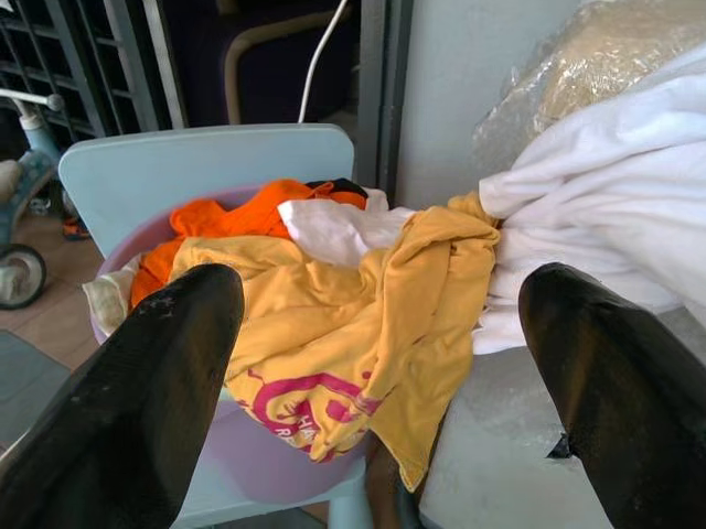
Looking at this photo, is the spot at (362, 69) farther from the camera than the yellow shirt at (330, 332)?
Yep.
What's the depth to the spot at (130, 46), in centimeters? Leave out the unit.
118.2
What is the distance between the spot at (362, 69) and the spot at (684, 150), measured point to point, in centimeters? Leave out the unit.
72.5
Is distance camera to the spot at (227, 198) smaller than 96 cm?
Yep.
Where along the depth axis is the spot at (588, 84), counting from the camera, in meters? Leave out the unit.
0.270
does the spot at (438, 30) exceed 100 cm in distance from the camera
Nope.
